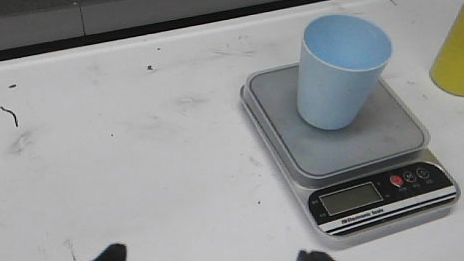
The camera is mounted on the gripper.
- To move the cup toward the middle of the image, do I slide it right or left? Answer in JSON.
- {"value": "left"}
- To get the cup out of the picture by the shortest sideways route, do I slide it right or left? Answer in JSON.
- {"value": "right"}
